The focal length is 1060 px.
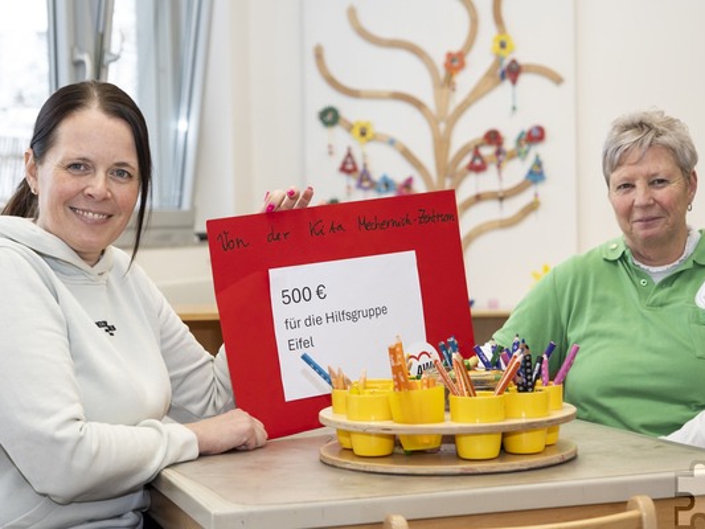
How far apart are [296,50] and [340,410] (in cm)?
319

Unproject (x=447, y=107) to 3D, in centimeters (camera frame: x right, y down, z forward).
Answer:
(39, -65, 437)

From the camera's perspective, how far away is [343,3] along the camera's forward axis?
446cm

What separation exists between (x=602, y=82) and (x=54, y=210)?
117 inches

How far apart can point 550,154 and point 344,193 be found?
0.87m

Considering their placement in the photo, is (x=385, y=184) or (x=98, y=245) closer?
(x=98, y=245)

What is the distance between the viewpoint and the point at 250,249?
183cm

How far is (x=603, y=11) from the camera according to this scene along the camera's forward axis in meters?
4.23

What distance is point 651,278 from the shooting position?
2.28 metres

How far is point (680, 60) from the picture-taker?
4093mm

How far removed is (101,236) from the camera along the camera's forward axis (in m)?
1.77

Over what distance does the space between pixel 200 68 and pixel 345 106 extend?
64 centimetres

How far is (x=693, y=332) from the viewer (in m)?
2.17

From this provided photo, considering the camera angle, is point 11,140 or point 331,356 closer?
point 331,356

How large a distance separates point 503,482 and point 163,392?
642 mm

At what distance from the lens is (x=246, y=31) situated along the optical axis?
15.0ft

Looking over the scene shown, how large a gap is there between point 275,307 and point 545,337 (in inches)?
30.2

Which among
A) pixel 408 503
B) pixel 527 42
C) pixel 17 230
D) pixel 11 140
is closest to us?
pixel 408 503

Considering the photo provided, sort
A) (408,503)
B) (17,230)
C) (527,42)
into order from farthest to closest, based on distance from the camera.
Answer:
(527,42) → (17,230) → (408,503)

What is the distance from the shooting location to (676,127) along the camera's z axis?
7.51 feet

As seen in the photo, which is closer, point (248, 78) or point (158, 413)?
point (158, 413)

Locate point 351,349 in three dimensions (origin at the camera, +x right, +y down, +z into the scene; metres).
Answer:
(0.00, 0.15, 1.88)

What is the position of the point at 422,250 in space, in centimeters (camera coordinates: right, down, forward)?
(13, -3, 196)
